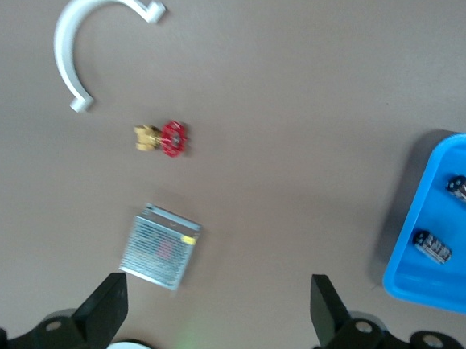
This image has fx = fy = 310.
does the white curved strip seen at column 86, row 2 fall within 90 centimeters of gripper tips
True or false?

True.

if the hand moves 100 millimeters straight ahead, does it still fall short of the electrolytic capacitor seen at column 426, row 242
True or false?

True.

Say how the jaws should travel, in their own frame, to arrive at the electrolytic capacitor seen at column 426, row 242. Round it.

Right by 28 centimeters, then down by 6 centimeters, then forward by 28 centimeters.

